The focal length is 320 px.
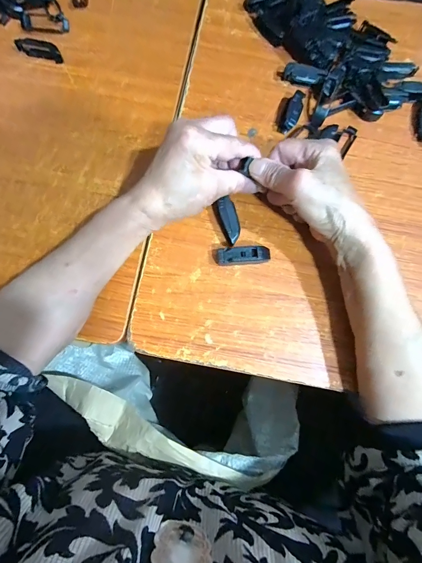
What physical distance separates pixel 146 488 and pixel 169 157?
0.278 m

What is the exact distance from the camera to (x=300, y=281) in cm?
33.4

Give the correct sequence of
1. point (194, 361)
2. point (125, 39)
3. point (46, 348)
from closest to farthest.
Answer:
point (46, 348) < point (194, 361) < point (125, 39)

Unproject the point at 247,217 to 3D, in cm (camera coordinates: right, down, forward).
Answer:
(4.0, -7.0, 34.6)

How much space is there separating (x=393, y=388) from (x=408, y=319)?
0.060 m

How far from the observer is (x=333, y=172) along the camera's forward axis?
0.271 m

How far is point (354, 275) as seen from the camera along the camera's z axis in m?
0.281

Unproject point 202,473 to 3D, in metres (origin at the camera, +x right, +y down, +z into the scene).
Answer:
(-0.008, 0.192, 0.317)

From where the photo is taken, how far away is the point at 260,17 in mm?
391

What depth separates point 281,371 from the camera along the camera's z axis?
31.9cm

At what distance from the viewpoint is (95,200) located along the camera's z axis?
0.349m

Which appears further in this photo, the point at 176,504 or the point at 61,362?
the point at 61,362

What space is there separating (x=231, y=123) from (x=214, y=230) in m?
0.105

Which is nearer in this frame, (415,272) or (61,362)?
(415,272)

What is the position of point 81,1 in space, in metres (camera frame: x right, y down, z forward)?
(-0.163, -0.353, 0.399)

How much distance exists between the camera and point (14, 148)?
0.362 meters

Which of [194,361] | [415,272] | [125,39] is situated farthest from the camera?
[125,39]

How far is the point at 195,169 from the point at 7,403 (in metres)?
0.252

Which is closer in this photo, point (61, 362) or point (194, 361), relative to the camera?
point (194, 361)

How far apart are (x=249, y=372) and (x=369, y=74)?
14.04 inches

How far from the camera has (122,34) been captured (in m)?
0.398

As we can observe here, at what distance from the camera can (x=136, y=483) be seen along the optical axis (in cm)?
26.0

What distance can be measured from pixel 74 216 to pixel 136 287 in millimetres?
107
